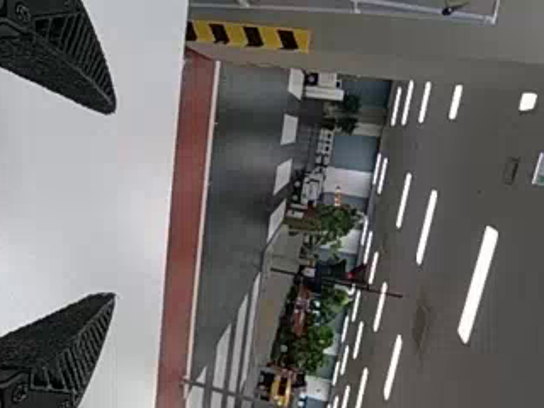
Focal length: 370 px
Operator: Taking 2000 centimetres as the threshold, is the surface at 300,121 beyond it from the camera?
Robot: No
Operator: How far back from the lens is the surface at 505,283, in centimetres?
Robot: Around 332.0 centimetres
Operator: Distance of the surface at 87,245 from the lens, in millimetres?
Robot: Around 374 millimetres
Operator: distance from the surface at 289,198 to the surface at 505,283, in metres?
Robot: Around 5.943 metres
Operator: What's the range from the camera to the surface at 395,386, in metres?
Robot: Around 6.354 metres
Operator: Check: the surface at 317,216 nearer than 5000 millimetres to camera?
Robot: No
